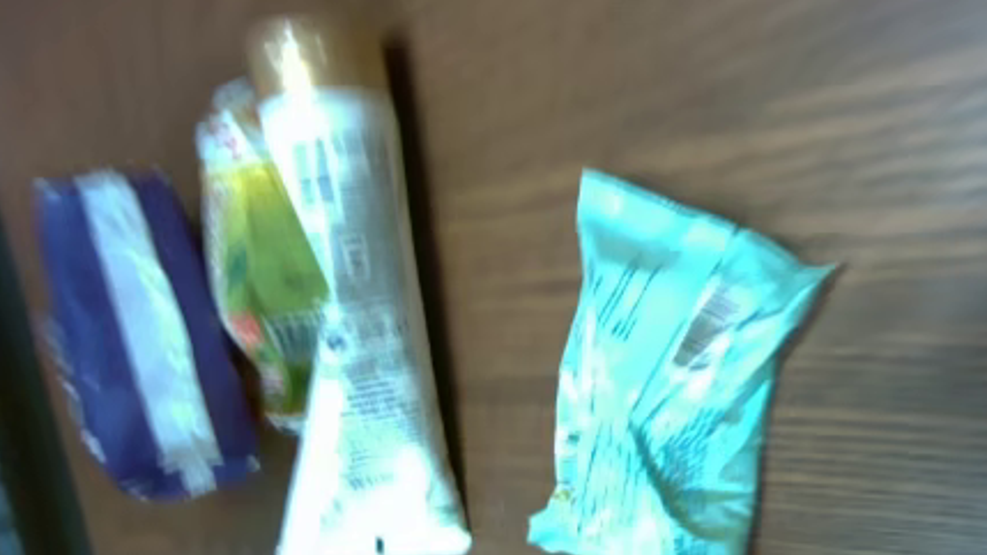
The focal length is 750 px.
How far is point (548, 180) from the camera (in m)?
0.258
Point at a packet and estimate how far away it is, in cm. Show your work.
Position in the image: (698, 295)
Endpoints: (559, 381), (763, 437)
Span in pixels = sqrt((763 - 559)^2 + (437 - 381)^2) = 212 px
True span: about 6.5 cm
Depth = focal length * true span / span in pixels = 750 * 6.5 / 212 = 23.0 cm
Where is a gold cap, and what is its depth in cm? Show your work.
Position in the image: (304, 54)
Endpoints: (252, 58), (376, 49)
Span in pixels = sqrt((376 - 252)^2 + (58 - 49)^2) = 124 px
True span: about 4.2 cm
Depth = focal length * true span / span in pixels = 750 * 4.2 / 124 = 25.4 cm
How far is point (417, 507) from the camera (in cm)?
30.4
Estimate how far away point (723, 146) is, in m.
0.220
